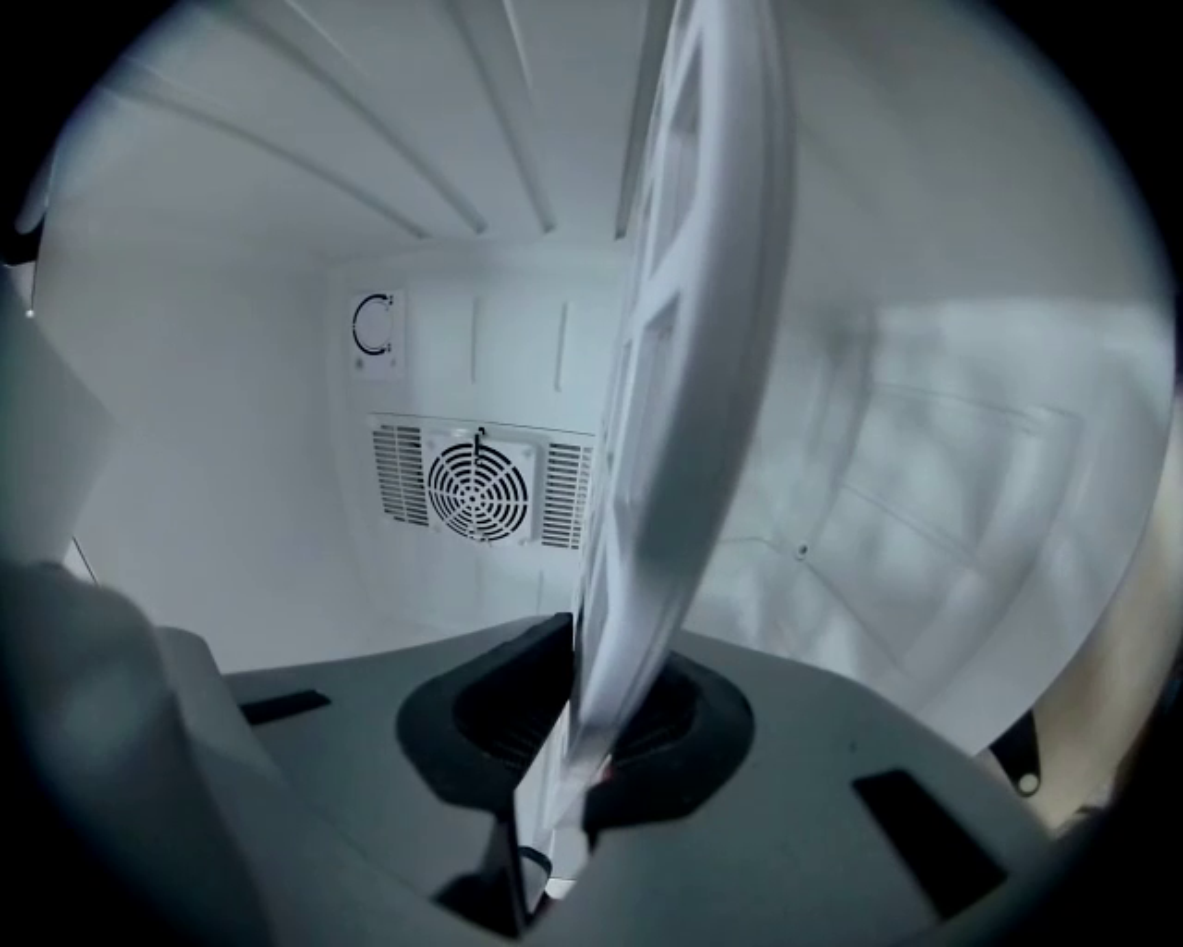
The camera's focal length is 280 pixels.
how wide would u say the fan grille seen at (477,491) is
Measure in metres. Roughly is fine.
Close to 0.08 m.
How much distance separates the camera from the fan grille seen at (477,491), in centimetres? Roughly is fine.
It's roughly 20 cm from the lens.
